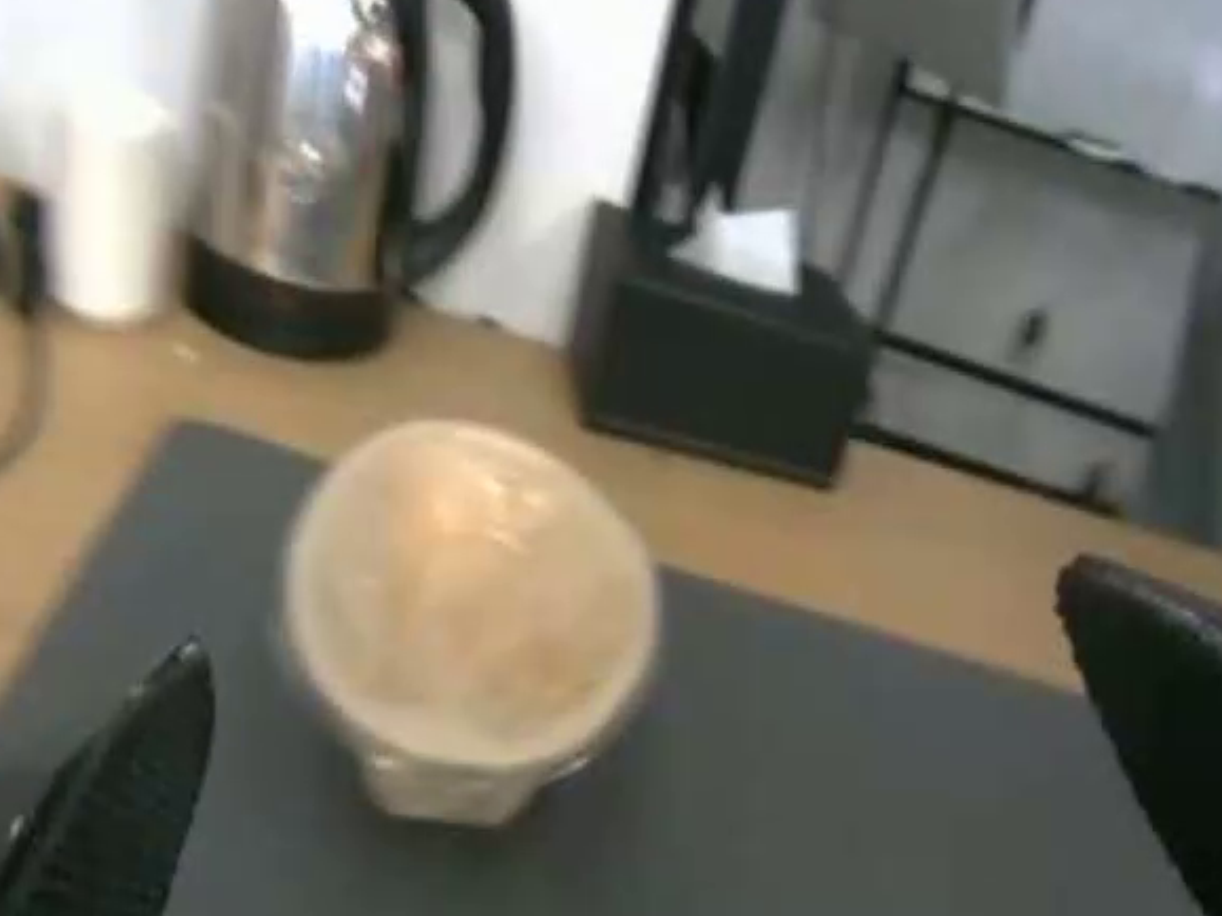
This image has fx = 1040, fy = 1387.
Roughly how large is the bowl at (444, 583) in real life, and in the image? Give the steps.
Actual size: about 15.8 cm
Edges: (349, 454), (579, 767)
Apparent size = sqrt((579 - 349)^2 + (767 - 454)^2) = 388 px
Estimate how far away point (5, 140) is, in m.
0.78
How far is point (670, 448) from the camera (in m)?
0.74
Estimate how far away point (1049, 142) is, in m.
2.64
